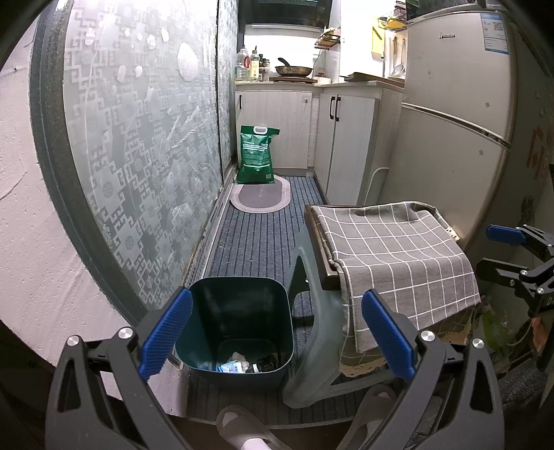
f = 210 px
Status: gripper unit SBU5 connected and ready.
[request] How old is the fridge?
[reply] The photo doesn't show the fridge's age, so I can't tell.
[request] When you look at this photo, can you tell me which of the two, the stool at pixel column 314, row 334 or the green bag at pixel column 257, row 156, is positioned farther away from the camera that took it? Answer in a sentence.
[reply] Of the two, the stool at pixel column 314, row 334 and the green bag at pixel column 257, row 156, the farther is the green bag.
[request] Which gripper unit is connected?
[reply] SBU5
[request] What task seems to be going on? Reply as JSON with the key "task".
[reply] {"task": "handling a checked cloth draped over a stool or small table"}
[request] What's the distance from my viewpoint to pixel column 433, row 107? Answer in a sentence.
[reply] Pixel column 433, row 107 is at a depth of 0.350m.
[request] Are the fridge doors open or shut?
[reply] The fridge doors are shut.
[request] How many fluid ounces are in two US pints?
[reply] Two US pints are 32 US fluid ounces.
